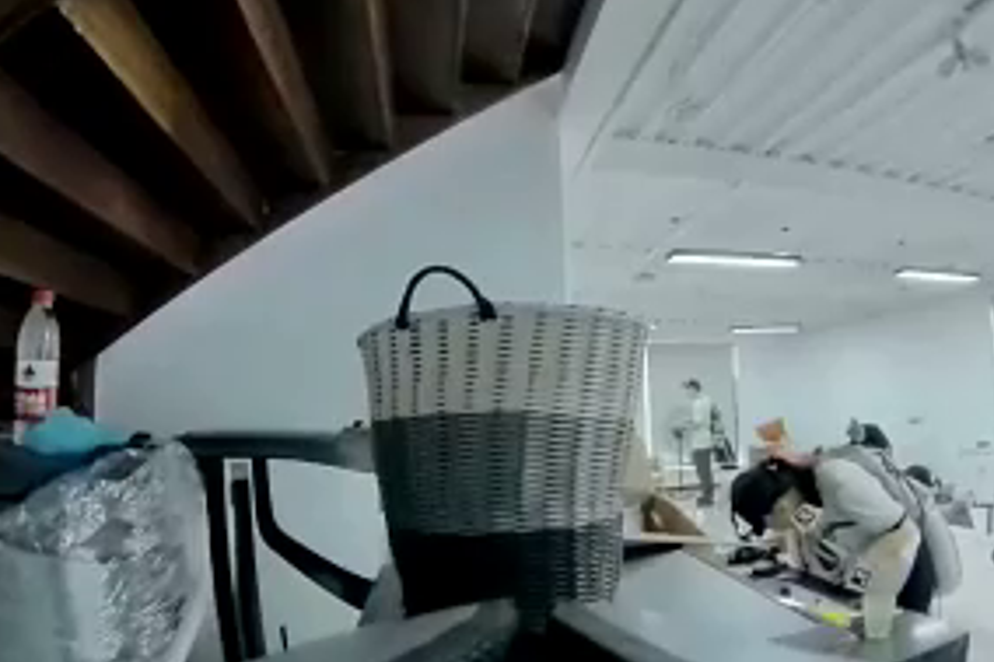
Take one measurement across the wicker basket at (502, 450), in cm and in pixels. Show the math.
Actual span ~ 35.5 cm
Opposite edges: (372, 457), (628, 457)
Span in the image = 628 - 372 = 256 px
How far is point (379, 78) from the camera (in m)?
1.452
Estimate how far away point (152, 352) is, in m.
1.719
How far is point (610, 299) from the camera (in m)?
4.562
